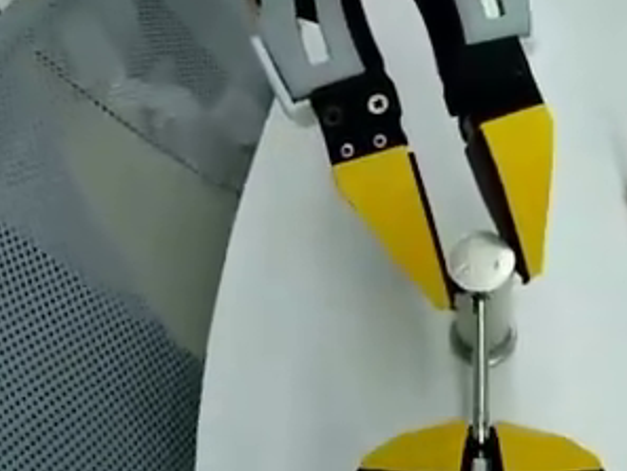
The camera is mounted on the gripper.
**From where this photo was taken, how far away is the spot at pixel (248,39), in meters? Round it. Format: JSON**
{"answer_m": 0.31}

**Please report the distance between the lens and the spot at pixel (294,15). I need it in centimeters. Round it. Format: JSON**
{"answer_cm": 12}

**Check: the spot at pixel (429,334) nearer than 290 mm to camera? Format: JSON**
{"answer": true}

